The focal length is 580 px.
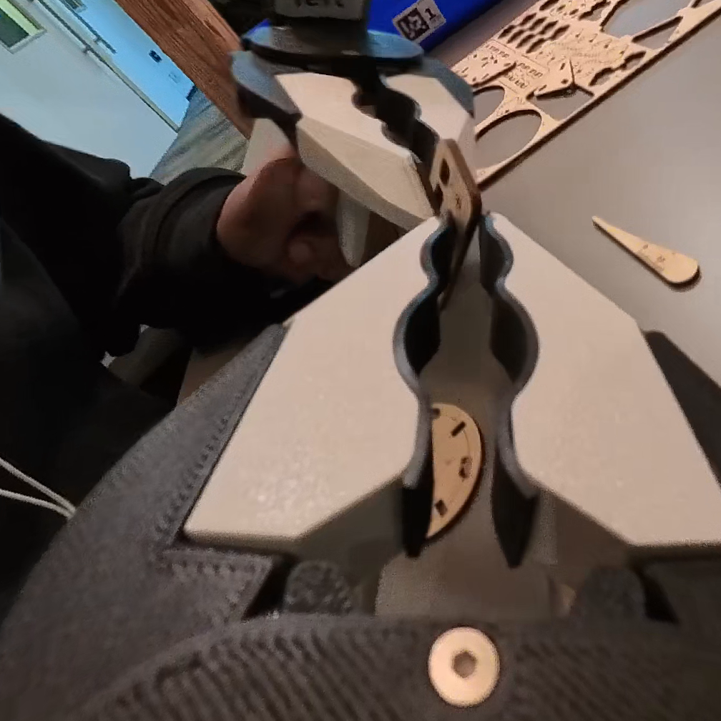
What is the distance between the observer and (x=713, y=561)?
0.060 m

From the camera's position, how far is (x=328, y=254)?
0.270 metres

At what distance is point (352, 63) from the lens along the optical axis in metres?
0.218

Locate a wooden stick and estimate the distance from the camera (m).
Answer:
[646,250], 0.199 m

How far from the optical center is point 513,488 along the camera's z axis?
2.93 inches

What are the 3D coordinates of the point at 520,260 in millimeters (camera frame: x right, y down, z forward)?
(32, -20, 107)

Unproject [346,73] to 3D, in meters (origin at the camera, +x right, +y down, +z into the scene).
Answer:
(-0.004, -0.117, 0.221)

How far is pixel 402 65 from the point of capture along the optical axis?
223 millimetres

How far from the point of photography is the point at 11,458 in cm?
30.2

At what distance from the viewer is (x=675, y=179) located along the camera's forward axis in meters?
0.212

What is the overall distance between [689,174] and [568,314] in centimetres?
16.8

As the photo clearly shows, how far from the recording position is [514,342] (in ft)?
0.326
